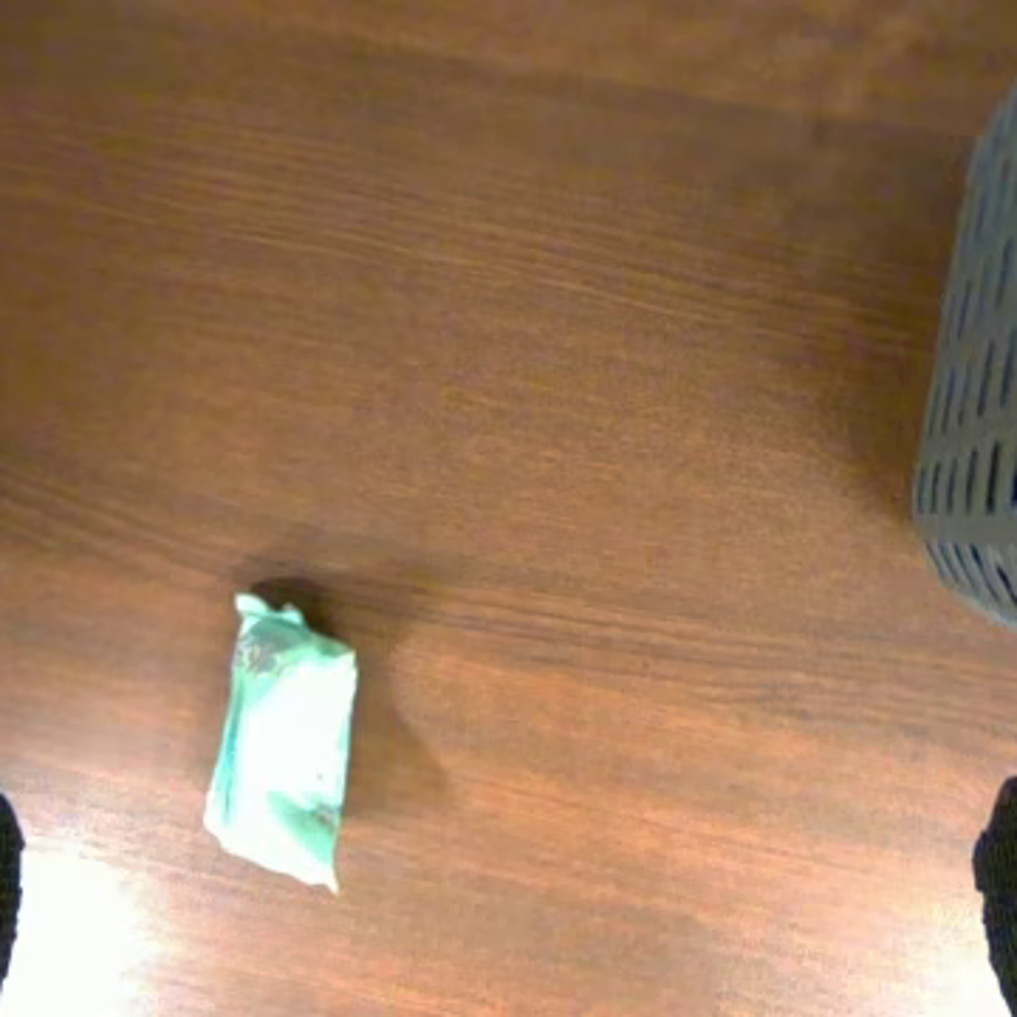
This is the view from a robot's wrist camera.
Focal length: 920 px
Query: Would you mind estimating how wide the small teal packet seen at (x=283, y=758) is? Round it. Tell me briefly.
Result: Just about 6 cm.
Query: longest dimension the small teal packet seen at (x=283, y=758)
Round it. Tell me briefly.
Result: Maybe 11 cm.
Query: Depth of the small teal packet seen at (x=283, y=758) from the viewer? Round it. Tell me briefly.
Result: That's 40 cm.
